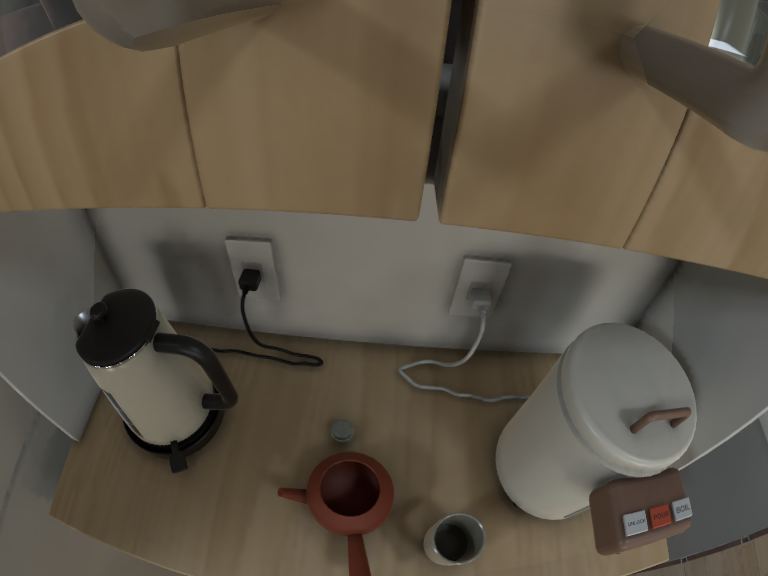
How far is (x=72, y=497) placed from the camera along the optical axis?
1.192ft

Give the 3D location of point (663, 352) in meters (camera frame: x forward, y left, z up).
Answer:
(0.352, -0.337, -0.078)

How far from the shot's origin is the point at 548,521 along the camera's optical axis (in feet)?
1.403

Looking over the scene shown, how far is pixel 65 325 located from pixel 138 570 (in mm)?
738

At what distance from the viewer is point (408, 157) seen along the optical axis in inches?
2.45

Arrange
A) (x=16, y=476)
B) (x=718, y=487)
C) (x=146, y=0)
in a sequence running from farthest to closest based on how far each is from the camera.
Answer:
(x=718, y=487) > (x=16, y=476) > (x=146, y=0)

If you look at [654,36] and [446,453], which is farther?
[446,453]

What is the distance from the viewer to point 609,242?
72mm

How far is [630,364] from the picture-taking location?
0.339m

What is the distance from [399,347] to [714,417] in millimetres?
533

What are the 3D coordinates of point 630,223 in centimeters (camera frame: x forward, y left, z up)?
(6.8, -5.4, 1.4)

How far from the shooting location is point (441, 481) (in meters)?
0.474

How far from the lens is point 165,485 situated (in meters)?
0.420

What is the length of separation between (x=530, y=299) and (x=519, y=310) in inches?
1.13

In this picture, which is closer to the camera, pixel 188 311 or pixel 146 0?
pixel 146 0

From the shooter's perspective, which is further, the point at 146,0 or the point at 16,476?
the point at 16,476

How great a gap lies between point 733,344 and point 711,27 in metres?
0.534

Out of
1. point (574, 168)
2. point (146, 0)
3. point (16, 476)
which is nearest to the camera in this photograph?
point (146, 0)

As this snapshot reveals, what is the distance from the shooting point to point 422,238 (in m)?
0.474

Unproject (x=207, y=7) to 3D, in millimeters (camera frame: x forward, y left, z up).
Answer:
(24, 16, 26)

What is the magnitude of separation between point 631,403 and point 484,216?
354 mm

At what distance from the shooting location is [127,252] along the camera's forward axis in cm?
50.8

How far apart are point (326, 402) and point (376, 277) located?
210 mm
